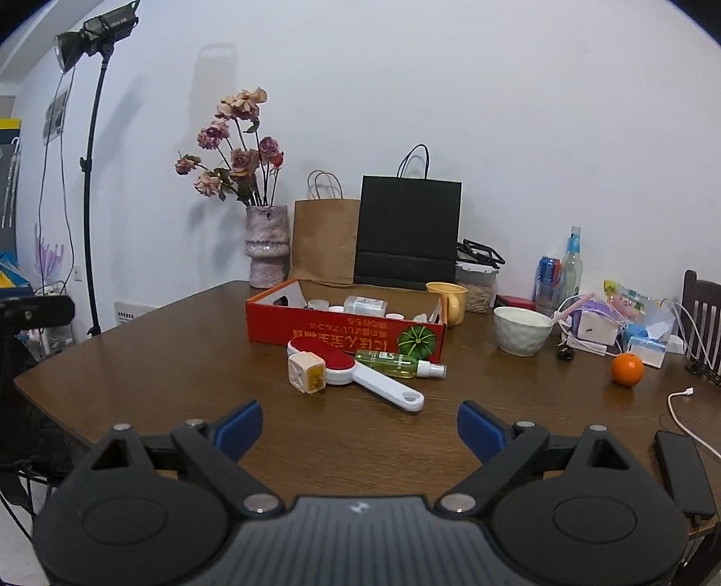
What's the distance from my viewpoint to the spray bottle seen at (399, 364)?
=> 46.3 centimeters
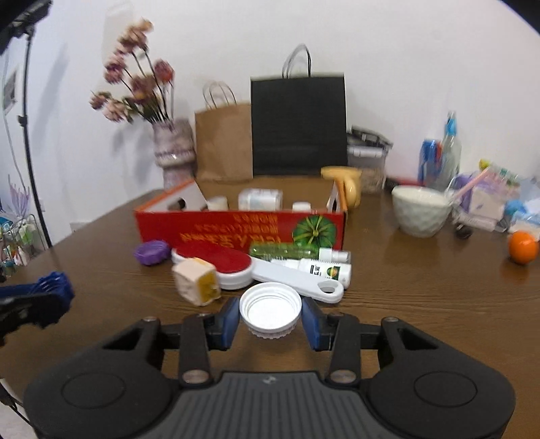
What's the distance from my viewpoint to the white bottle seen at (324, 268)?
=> 28.0 centimeters
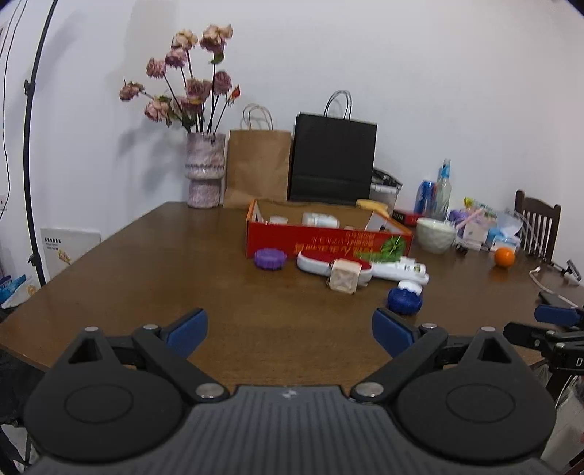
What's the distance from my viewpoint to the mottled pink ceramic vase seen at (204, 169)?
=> 79.4 centimeters
